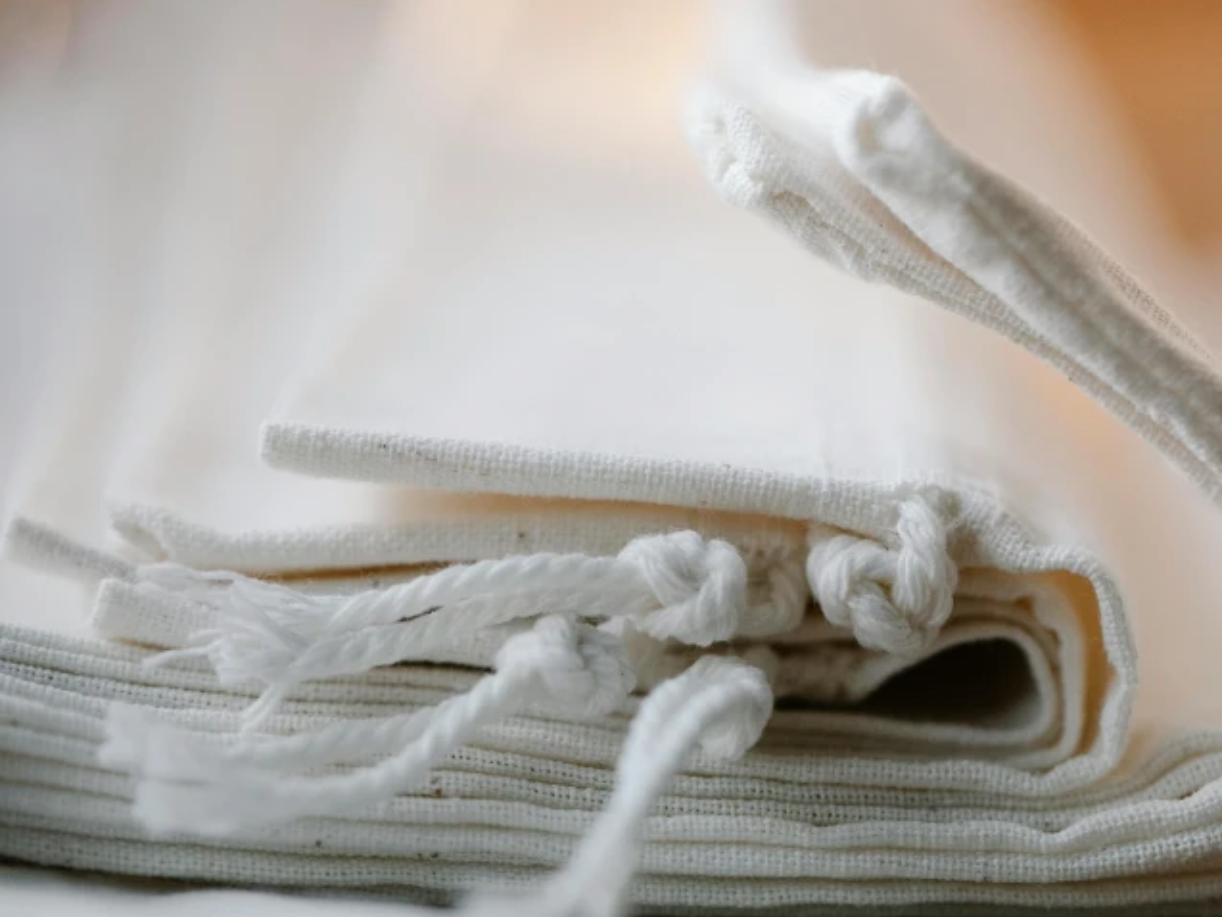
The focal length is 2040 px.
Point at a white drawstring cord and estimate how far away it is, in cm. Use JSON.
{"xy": [472, 601], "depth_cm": 13.4}
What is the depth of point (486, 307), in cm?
15.9
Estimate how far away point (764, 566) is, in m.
0.141
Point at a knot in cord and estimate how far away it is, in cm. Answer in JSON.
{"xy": [887, 580], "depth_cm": 13.5}
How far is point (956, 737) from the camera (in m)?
0.144
